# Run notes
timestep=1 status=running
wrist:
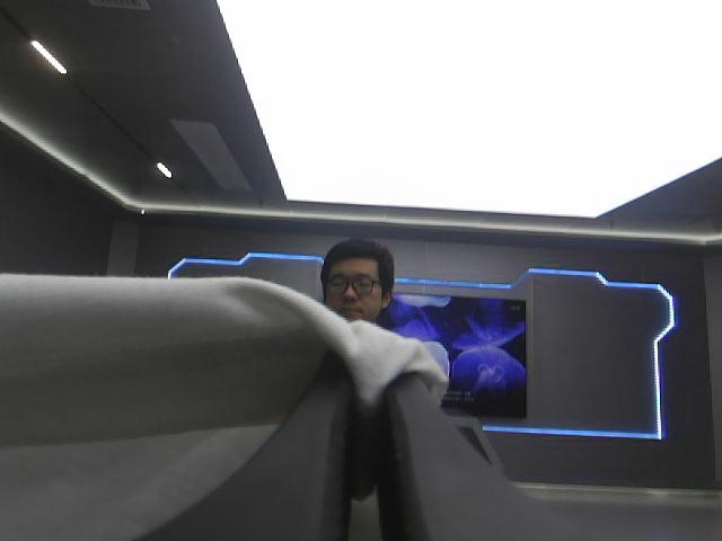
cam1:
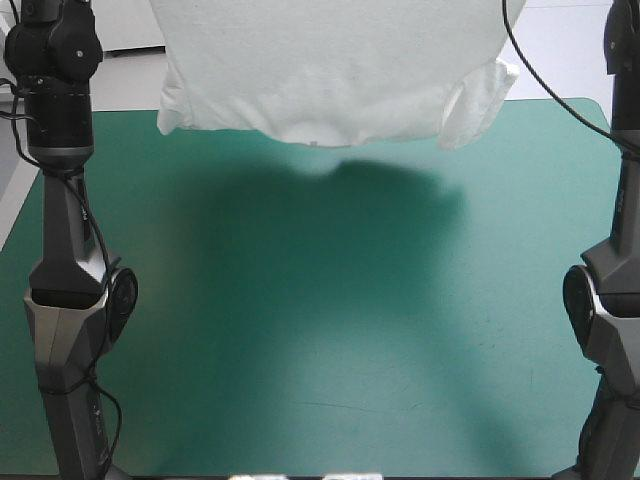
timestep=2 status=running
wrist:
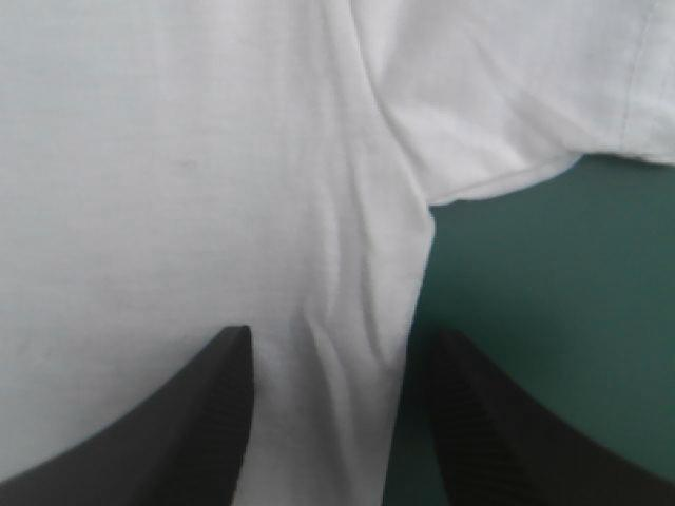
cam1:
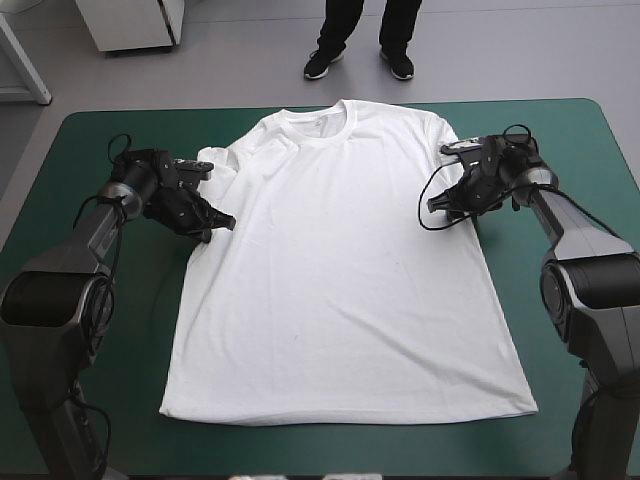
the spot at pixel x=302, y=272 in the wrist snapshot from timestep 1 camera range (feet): 6
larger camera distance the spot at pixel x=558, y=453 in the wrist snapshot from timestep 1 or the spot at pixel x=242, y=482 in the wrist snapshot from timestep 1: spot at pixel x=558, y=453 in the wrist snapshot from timestep 1
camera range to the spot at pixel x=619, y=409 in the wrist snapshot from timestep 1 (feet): 6
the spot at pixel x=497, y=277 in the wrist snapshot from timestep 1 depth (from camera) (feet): 6
